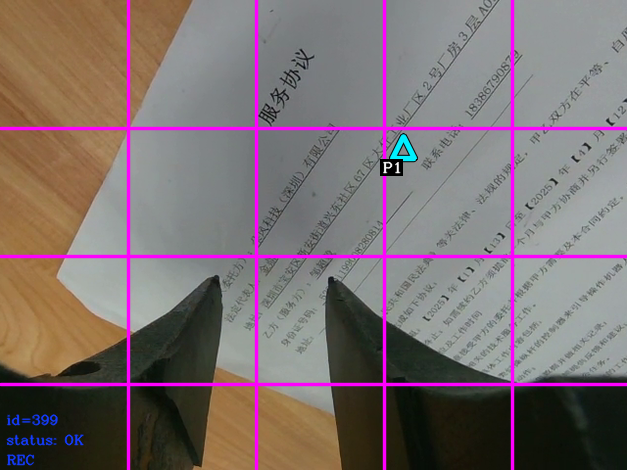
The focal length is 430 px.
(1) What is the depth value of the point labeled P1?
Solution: ~5.6 in
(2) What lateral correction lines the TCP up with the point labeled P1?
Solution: 1.7 in to the right
